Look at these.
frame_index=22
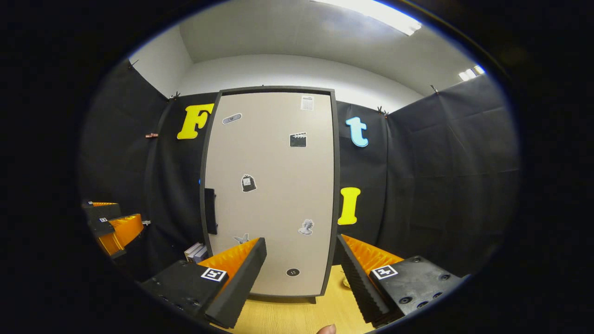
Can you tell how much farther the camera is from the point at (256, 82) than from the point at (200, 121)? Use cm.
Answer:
39.0
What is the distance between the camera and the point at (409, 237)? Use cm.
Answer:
59.5
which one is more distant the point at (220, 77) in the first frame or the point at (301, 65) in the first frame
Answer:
point at (301, 65) in the first frame
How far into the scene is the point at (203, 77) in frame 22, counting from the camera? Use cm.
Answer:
83.6
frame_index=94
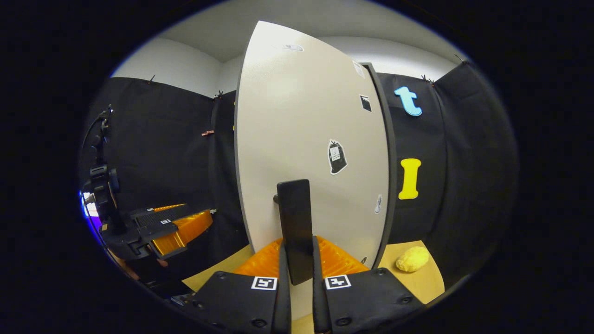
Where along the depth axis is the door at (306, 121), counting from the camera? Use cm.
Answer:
15.1
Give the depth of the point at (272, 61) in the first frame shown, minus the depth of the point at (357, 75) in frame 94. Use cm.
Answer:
80.7
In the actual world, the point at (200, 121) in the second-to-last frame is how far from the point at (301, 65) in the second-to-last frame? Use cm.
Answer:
109.2
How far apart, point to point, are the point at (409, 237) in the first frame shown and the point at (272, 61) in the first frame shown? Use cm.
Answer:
191.3
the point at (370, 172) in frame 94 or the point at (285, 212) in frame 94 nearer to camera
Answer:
point at (285, 212) in frame 94
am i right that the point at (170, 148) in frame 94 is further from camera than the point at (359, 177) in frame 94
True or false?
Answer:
true
